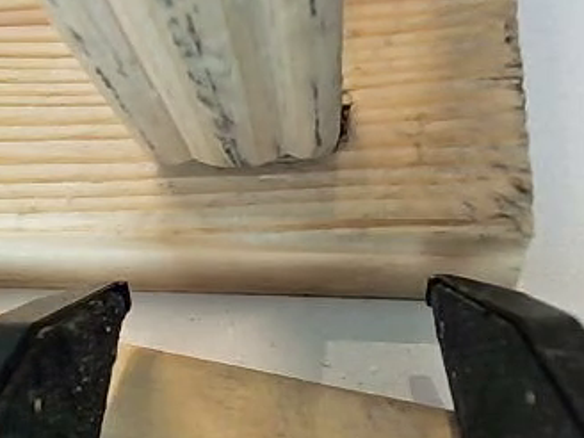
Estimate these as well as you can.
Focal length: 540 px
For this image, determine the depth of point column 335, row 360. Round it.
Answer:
Around 12 cm.
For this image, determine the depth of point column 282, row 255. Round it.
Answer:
Around 11 cm.
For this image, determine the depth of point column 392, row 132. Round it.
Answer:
Around 11 cm.
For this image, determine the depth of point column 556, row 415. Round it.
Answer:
Around 6 cm.
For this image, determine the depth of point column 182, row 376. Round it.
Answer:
Around 10 cm.
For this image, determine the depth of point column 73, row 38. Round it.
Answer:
Around 9 cm.
